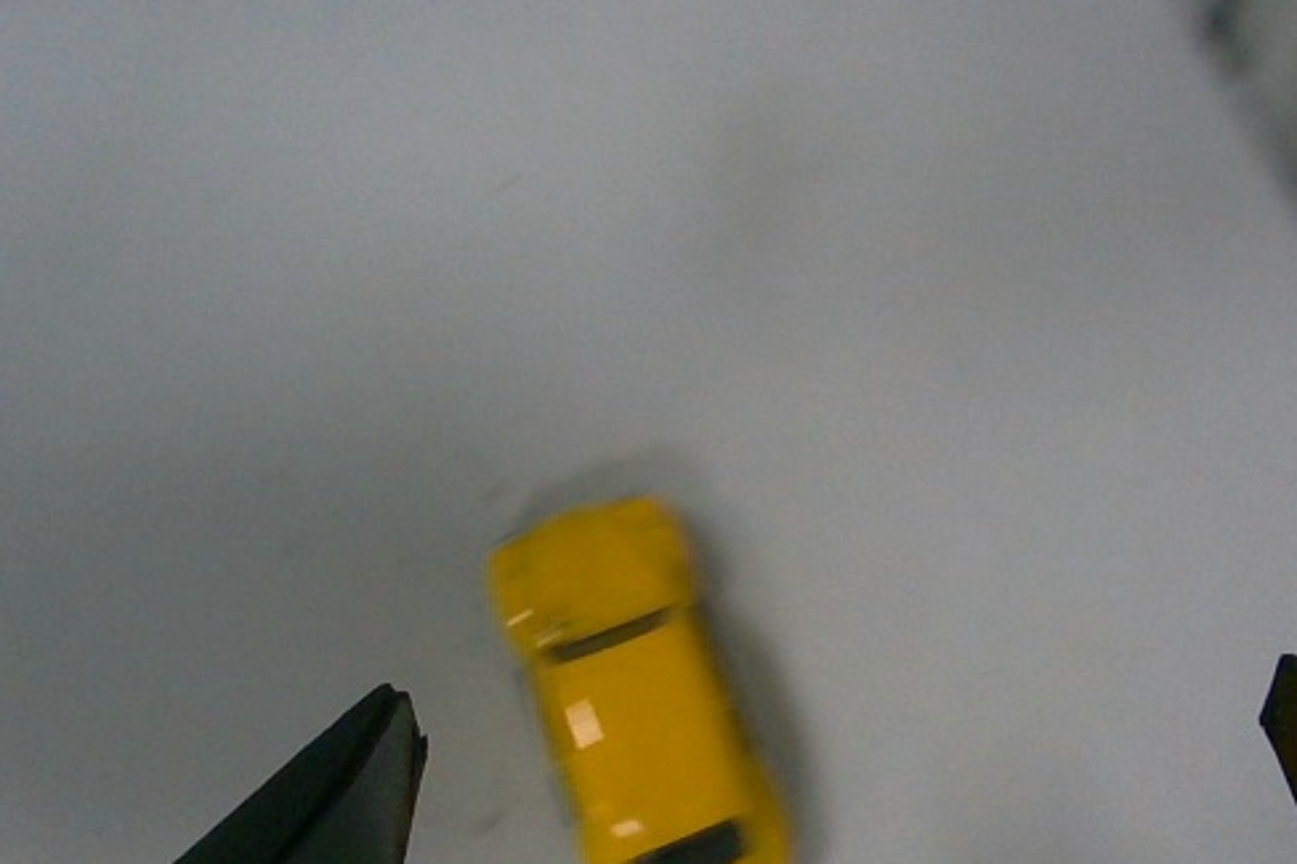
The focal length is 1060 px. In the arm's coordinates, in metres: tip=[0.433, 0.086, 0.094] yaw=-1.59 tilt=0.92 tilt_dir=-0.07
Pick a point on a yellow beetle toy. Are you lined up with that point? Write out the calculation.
Yellow beetle toy: at (639, 724)
Going straight down, the gripper lands at: (689, 812)
Gap right in the picture ≈ -0.011 m
Gap up in the picture ≈ 0.019 m
Picture right, in the arm's axes = (cos(yaw), sin(yaw)) = (cos(-1.59), sin(-1.59)) = (-0.019, -1.000)
Picture up, in the arm's axes = (-sin(yaw), cos(yaw)) = (1.000, -0.019)
Move = gap right × picture right + gap up × picture up = -0.011 × (-0.019, -1.000) + 0.019 × (1.000, -0.019) = (0.019, 0.011) m
New position = tip + move = (0.433, 0.086) + (0.019, 0.011) = (0.452, 0.097) m
Distance to move = √(0.019² + 0.011²) = 0.022 m
Lined up (within 0.02 m)? 0.022 ≥ 0.02, so no
